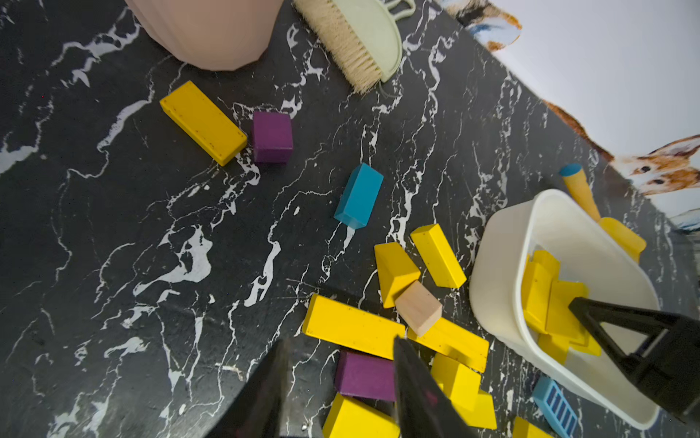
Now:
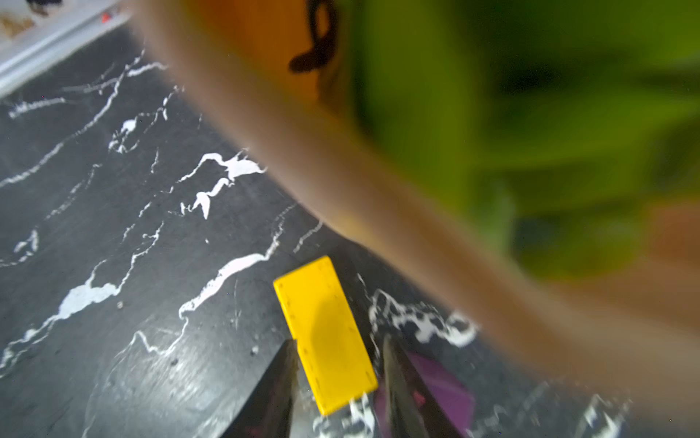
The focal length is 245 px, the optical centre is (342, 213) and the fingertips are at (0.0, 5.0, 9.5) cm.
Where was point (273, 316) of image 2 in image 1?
[172, 133]
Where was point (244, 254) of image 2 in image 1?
[131, 103]
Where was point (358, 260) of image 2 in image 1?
[214, 88]
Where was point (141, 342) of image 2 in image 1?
[76, 174]
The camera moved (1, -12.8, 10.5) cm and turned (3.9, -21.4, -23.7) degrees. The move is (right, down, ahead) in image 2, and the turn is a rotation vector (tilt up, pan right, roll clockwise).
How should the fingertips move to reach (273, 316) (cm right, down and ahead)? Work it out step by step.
Match in image 1: (172, 133)
Lens distortion: small
Without the rotation = (172, 133) rotated by (-3.9, 21.4, 23.7) degrees = (318, 125)
Disparity in y = 125 - 316 = -191 px
Pixels from centre = 125 - 213 = -88 px
Depth = (focal length × move down - pixels from centre × move ahead) / disparity = (245 × (-12.8) - (-88) × 10.5) / (-191) = (-3136 - (-924)) / (-191) = -2212 / (-191) = 11.6 cm
Right of the camera ≈ -3.2 cm
Down from the camera ≈ 4.6 cm
From the fingertips = (right, down, depth) - fingertips = (-3.2, 4.6, 11.6) - (0.0, 5.0, 9.5) = (-3.2, -0.4, 2.1) cm
Would closing now pinch that exact spot? no
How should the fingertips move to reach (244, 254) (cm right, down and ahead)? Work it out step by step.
Match in image 1: (131, 103)
Lens distortion: small, but non-square pixels can throw off triangulation
Estimated depth ≈ 12.8 cm
Right of the camera = (x - centre x) × depth / focal length = (244 - 342) × 12.8 / 245 = -5.1 cm
Down from the camera = (y - centre y) × depth / focal length = (254 - 213) × 12.8 / 245 = 2.1 cm
From the fingertips = (right, down, depth) - fingertips = (-5.1, 2.1, 12.8) - (0.0, 5.0, 9.5) = (-5.1, -2.9, 3.3) cm
Would closing now pinch that exact spot? no
